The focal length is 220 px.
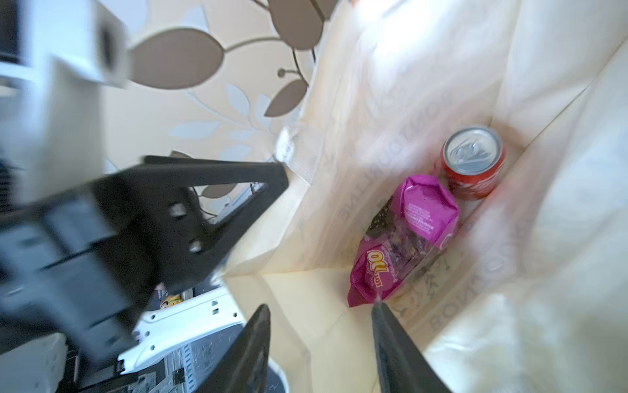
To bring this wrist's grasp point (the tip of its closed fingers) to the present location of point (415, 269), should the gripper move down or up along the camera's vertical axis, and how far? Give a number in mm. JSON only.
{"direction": "down", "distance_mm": 32}

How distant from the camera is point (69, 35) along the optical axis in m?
0.090

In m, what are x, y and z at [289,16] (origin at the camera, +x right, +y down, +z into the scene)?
(-0.054, -0.273, 0.367)

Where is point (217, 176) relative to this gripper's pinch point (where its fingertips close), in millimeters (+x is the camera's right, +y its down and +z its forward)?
(-57, -58, 27)

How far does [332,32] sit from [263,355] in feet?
0.691

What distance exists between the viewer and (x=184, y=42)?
32.6 cm

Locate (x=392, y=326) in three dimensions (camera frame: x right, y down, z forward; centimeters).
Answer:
(2.4, 4.3, 7.5)

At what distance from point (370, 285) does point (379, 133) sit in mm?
167

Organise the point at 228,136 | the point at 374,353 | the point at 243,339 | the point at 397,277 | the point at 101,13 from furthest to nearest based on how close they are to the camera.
the point at 228,136 → the point at 397,277 → the point at 374,353 → the point at 101,13 → the point at 243,339

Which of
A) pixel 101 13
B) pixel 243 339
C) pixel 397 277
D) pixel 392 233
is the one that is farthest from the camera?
pixel 392 233

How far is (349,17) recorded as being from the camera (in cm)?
18.1

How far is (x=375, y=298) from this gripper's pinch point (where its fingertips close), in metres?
0.179

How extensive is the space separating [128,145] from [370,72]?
1.436 feet

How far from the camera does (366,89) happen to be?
0.707ft

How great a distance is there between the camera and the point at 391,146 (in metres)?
0.280

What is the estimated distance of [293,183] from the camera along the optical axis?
6.40 inches

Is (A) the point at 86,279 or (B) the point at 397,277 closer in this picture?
(A) the point at 86,279

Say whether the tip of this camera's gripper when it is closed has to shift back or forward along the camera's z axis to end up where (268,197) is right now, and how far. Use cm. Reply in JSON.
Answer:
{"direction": "forward", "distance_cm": 4.8}

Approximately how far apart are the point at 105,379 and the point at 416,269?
1.282 feet

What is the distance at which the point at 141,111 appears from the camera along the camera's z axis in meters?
0.366

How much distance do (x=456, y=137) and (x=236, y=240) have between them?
0.252 m

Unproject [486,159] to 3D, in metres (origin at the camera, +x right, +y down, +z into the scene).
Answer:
(0.175, -0.032, 0.235)

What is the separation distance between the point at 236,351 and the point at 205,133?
1.496 ft

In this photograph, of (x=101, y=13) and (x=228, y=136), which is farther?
(x=228, y=136)

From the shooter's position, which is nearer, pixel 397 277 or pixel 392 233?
pixel 397 277

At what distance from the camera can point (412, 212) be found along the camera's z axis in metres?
0.245

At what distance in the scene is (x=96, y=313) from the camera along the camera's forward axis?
8.7cm
